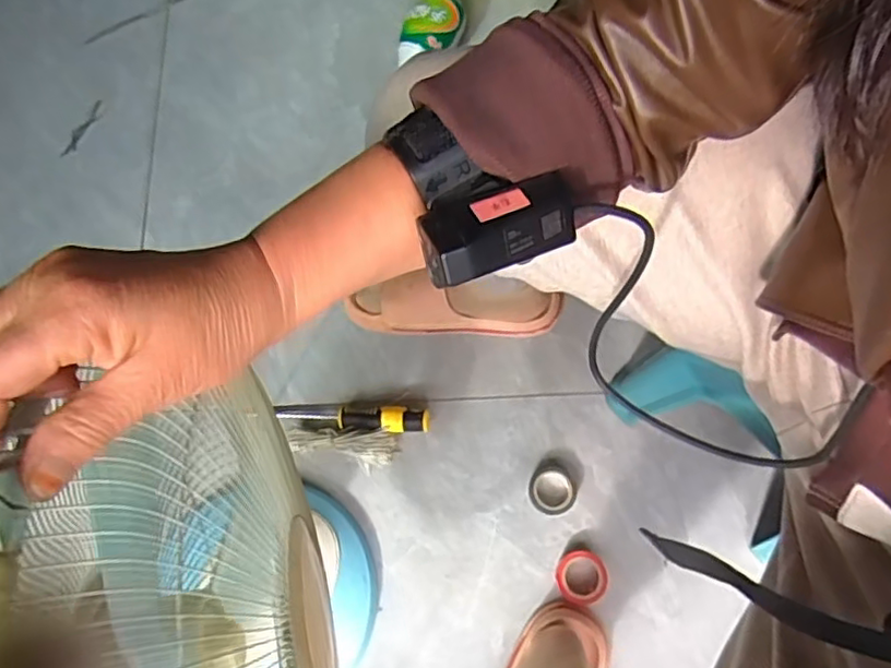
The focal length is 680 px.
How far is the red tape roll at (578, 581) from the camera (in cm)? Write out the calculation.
Edges: (581, 548), (581, 605)
Physical span: about 6.3 cm
Span in the image = 605 - 548 = 57 px
Depth = focal length * physical span / span in the image = 680 * 6.3 / 57 = 75.2 cm
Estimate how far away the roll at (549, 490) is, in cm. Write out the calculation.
Edges: (552, 464), (552, 515)
Physical span: about 5.9 cm
Span in the image = 515 - 464 = 51 px
Depth = focal length * physical span / span in the image = 680 * 5.9 / 51 = 78.7 cm
